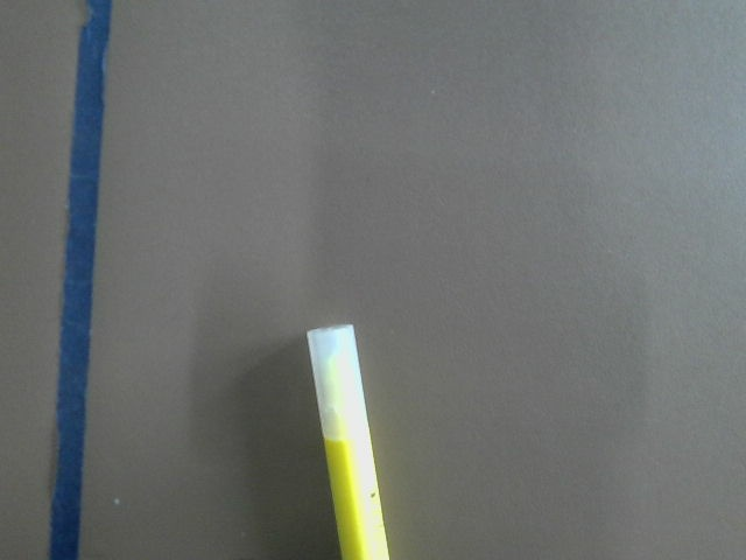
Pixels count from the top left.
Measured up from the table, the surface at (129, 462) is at 0.0 centimeters.
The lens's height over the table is 18.8 centimeters.
